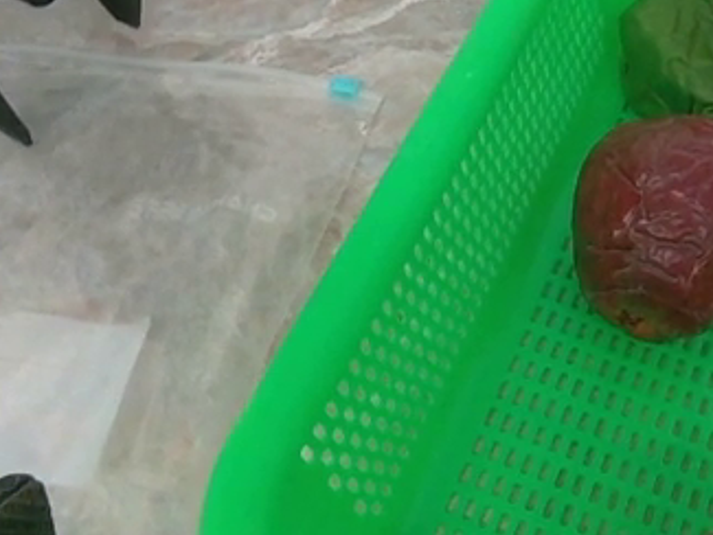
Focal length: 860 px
point x=93, y=415 or the green basket at x=398, y=316 farther away = Point x=93, y=415
estimated 3D distance, the green basket at x=398, y=316 to point x=470, y=248 = 4.8cm
which farther point x=178, y=428 vs point x=319, y=365 = Point x=178, y=428
